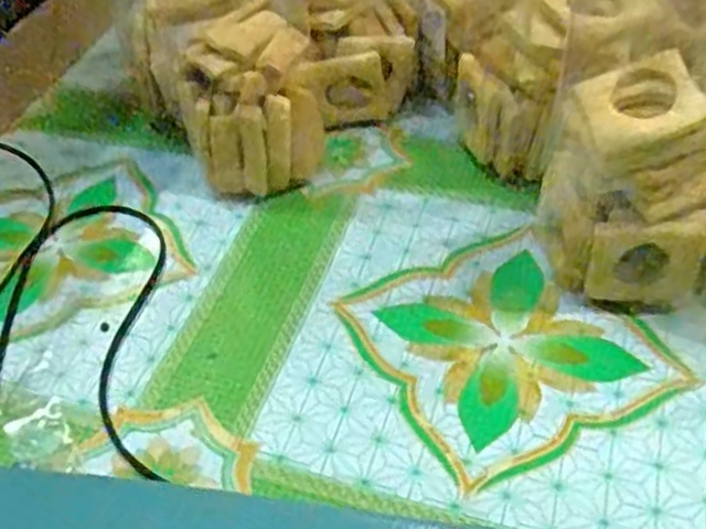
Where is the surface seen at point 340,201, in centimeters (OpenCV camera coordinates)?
(-0.9, -4.3, 55.4)

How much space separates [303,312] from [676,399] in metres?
0.21

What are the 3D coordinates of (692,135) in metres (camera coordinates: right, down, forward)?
(0.163, -0.062, 0.406)

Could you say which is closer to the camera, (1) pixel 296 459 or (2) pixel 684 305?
(1) pixel 296 459

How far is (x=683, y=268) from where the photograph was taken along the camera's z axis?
46.7 cm

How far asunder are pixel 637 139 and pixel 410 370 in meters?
0.17

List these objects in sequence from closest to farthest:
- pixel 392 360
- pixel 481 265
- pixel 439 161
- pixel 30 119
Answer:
pixel 392 360 < pixel 481 265 < pixel 439 161 < pixel 30 119

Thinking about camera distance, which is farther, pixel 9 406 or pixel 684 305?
pixel 684 305

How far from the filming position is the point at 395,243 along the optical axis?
52.6cm

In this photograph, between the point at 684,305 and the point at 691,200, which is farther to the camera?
the point at 684,305

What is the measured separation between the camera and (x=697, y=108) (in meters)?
0.40

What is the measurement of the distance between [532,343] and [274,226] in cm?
18.3

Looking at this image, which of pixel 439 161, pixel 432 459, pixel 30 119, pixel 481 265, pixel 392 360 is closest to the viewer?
pixel 432 459

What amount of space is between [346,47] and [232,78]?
0.10m

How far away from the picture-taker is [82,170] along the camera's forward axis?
59.3 cm

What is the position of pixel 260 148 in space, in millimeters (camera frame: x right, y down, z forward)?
(-61, -76, 533)

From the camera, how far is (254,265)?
51.3 centimetres

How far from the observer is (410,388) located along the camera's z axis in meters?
0.45

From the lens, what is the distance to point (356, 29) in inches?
23.30

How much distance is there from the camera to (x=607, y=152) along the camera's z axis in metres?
0.42

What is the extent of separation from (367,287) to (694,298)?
0.19m

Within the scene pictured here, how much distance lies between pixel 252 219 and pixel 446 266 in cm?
13.3

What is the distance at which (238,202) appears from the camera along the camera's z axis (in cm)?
55.4
